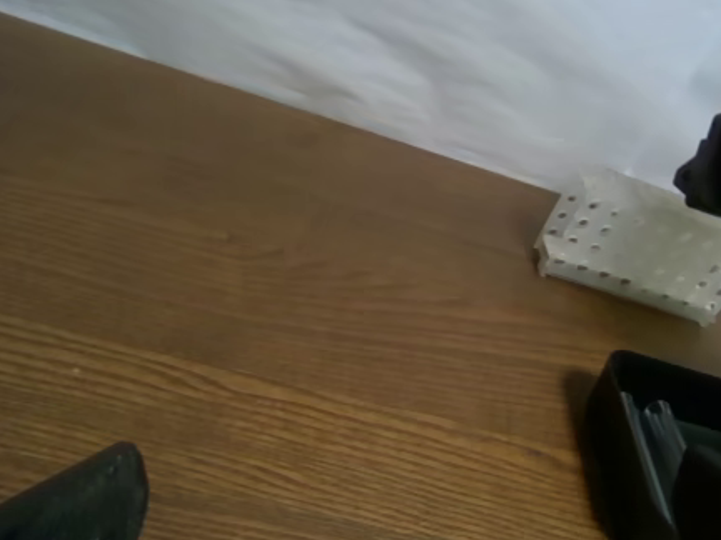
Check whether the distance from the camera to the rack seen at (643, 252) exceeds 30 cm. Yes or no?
yes
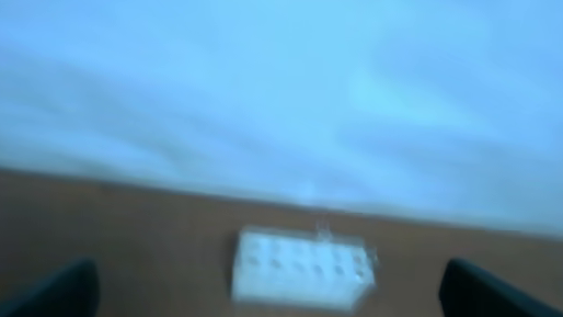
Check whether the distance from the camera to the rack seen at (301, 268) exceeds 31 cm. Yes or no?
yes
